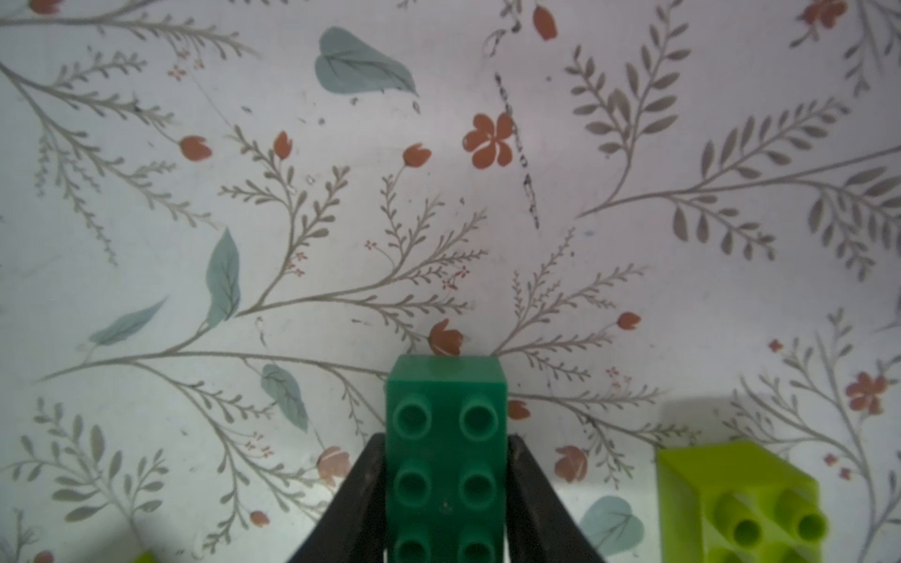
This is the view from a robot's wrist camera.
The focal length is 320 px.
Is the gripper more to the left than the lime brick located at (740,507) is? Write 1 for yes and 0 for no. 1
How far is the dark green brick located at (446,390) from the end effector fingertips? 2.7cm
